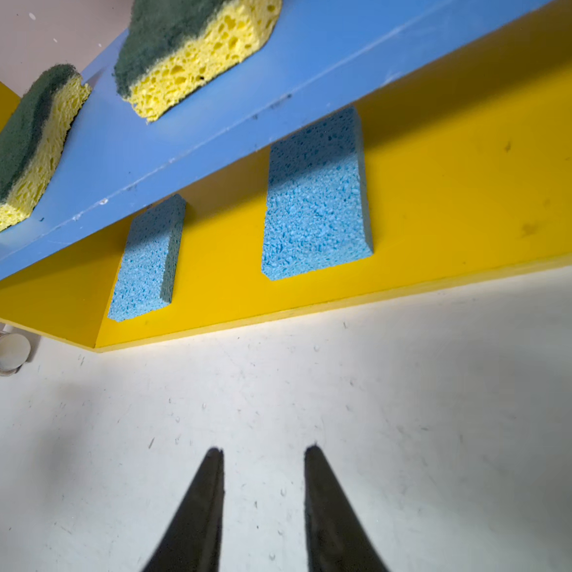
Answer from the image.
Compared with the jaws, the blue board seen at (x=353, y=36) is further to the right in the image.
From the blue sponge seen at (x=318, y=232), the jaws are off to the left as seen in the photo.
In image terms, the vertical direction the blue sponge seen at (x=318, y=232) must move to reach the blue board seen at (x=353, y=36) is up.
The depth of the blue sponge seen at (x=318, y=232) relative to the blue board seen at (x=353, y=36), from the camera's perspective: farther.
